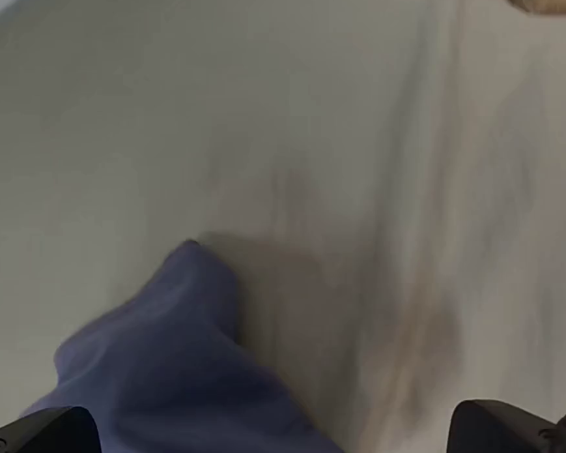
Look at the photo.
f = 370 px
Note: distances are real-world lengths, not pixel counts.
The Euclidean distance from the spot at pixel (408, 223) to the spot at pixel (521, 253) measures 2 inches.
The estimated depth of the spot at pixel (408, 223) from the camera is 6 inches.
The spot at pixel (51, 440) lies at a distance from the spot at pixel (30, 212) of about 7 inches.
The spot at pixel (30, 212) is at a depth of 9 inches.
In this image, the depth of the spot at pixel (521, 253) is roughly 5 inches.
